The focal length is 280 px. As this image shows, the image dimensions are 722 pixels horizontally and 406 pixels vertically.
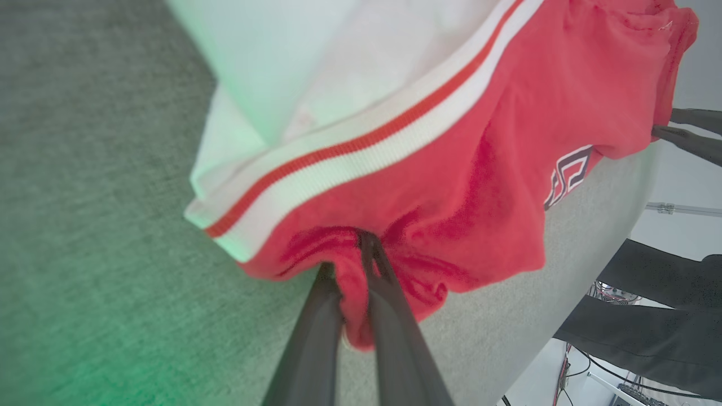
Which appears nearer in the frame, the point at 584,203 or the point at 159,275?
the point at 159,275

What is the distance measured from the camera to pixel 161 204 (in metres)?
0.066

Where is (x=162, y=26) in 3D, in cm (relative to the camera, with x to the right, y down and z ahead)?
(-4.6, -4.4, 6.1)

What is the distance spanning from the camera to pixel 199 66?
6.5cm

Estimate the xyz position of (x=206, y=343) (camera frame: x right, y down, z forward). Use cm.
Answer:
(-4.4, 3.7, 7.7)

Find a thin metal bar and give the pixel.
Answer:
(682, 209)

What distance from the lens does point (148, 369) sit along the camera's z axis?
0.230 feet

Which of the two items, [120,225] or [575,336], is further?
[575,336]

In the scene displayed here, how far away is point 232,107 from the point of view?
0.068 m

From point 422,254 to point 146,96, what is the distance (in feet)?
0.301

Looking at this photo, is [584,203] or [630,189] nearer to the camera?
[584,203]

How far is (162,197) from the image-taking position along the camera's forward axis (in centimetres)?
6.6

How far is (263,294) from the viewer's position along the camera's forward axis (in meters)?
0.084

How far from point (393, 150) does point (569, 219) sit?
21.3 cm

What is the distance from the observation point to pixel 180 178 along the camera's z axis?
0.067 metres

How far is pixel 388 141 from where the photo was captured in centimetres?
8.0

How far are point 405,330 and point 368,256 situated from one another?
0.026m

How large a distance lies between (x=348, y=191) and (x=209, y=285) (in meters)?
0.047
